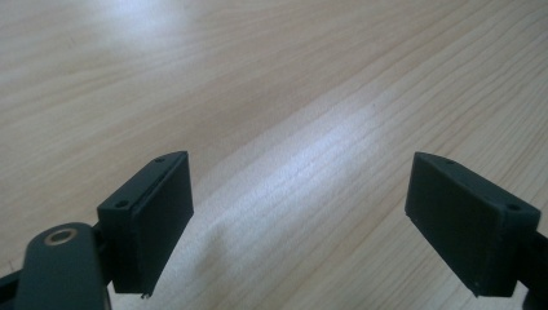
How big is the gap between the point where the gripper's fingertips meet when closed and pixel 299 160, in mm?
37

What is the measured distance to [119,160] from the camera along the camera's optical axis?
0.15 meters

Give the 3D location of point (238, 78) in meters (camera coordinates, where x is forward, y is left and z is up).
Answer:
(0.176, 0.022, 0.048)

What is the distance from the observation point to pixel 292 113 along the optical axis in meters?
0.17

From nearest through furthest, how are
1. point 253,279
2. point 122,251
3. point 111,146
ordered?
point 122,251 → point 253,279 → point 111,146

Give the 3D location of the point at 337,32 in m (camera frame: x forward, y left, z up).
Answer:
(0.201, -0.046, 0.088)

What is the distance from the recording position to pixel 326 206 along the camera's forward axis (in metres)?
0.14

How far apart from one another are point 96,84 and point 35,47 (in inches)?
2.20

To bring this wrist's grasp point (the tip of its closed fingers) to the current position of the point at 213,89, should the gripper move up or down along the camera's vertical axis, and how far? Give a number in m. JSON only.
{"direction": "up", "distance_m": 0.047}

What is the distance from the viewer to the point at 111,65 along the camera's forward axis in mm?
177

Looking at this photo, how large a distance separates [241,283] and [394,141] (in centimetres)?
11.1

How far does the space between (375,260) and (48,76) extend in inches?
8.35

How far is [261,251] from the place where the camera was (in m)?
0.13

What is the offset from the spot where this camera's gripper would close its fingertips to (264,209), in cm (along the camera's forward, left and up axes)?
(2.4, 1.4, -1.9)

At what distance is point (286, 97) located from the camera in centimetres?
17.0

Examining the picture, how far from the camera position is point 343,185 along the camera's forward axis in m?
0.14

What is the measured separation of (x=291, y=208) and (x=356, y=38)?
13.5cm

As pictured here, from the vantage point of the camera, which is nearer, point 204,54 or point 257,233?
point 257,233

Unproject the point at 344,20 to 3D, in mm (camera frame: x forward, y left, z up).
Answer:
(208, -52, 101)

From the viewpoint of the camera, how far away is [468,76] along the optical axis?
0.610ft

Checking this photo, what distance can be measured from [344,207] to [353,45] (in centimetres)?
11.8

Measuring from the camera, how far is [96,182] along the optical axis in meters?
0.14

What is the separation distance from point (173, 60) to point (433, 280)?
189mm

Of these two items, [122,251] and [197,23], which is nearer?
[122,251]

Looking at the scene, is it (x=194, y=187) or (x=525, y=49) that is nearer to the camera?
(x=194, y=187)

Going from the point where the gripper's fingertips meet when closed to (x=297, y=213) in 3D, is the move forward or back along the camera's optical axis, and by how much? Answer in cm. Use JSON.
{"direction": "forward", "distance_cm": 2.3}

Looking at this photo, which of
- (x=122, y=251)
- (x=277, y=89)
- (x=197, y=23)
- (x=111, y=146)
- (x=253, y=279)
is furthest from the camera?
(x=197, y=23)
